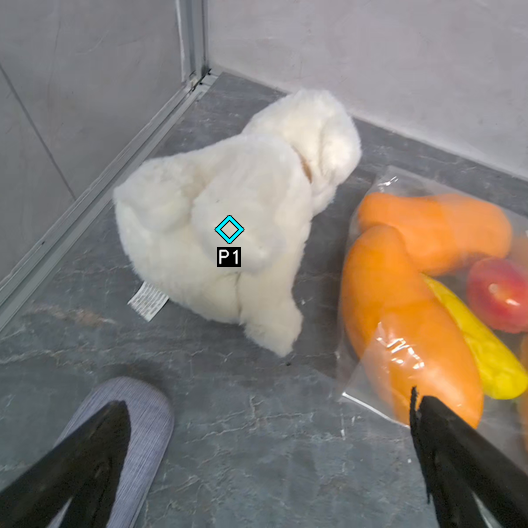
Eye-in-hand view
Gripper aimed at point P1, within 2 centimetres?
no
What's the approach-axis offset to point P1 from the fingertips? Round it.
~8 centimetres
